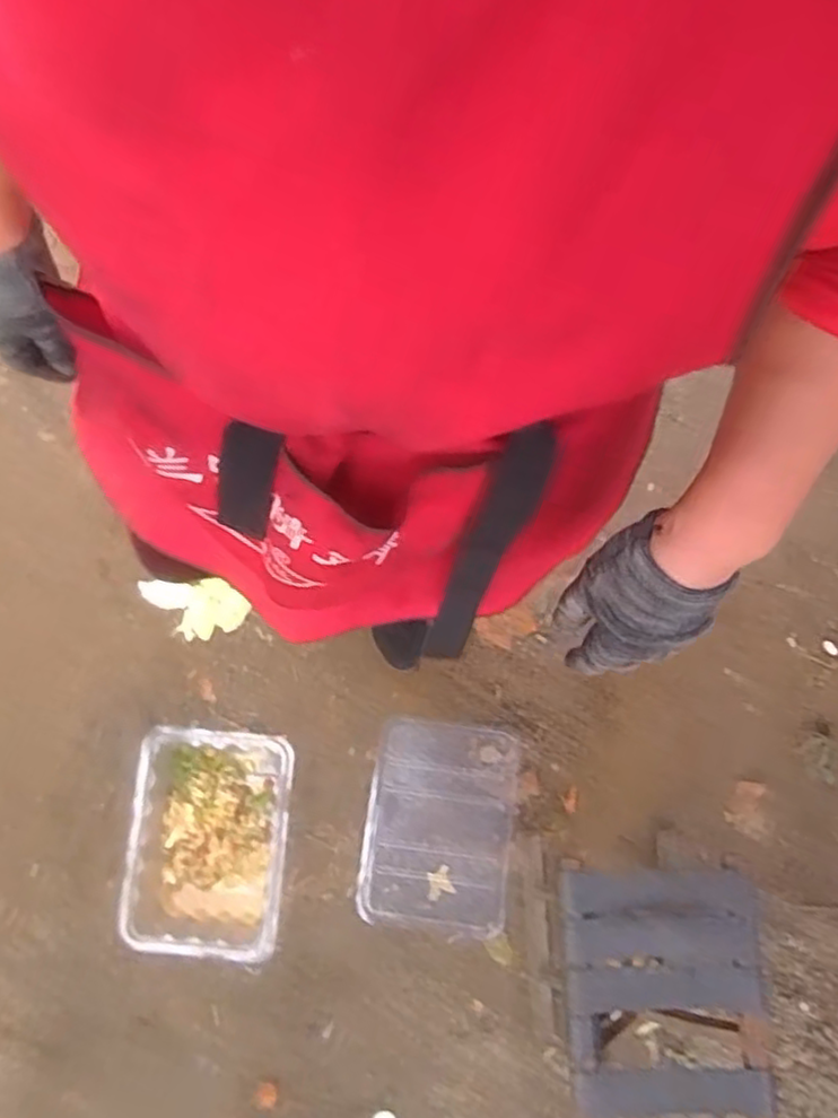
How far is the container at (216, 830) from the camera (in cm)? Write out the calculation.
Endpoints: (218, 730), (193, 959)
Actual size ≈ 36.4 cm
Size in the image = √((218 - 193)² + (959 - 730)²) = 230 px
Focal length ≈ 760 px
Depth = focal length × actual size / size in the image = 760 × 36.4 / 230 = 120.3 cm
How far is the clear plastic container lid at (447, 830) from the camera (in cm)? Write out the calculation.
Endpoints: (451, 723), (429, 929)
Actual size ≈ 33.8 cm
Size in the image = √((451 - 429)² + (929 - 723)²) = 207 px
Depth = focal length × actual size / size in the image = 760 × 33.8 / 207 = 124.1 cm
